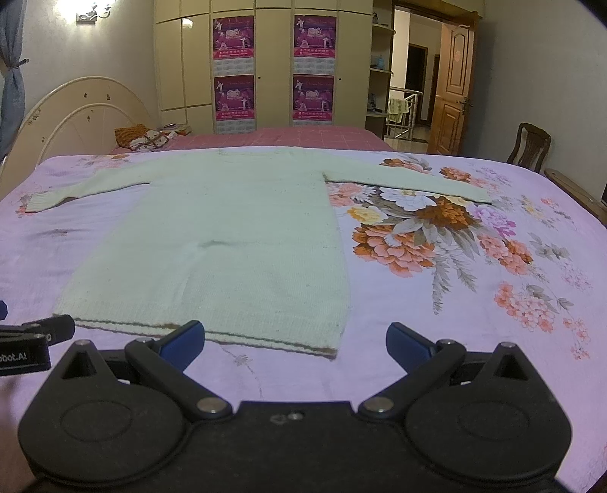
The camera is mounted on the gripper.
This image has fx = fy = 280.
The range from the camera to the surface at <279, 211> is 43.9 cm.
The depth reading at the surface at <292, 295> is 29.4 cm.
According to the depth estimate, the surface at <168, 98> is 222.0 cm from the camera.
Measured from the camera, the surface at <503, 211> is 47.4 cm away.
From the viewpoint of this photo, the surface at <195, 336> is 12.1 cm away.
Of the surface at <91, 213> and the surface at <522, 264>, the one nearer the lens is the surface at <522, 264>.
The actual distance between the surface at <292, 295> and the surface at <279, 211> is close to 18.6 cm.
